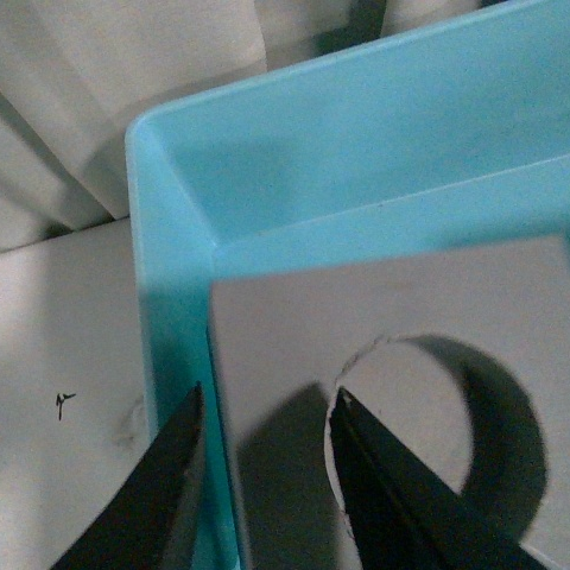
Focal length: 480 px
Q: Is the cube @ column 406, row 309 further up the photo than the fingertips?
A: Yes.
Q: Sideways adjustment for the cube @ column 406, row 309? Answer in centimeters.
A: 3.6cm to the right to line up with the cube @ column 406, row 309.
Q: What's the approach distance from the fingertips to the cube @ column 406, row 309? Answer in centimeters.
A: Roughly 1.6cm.
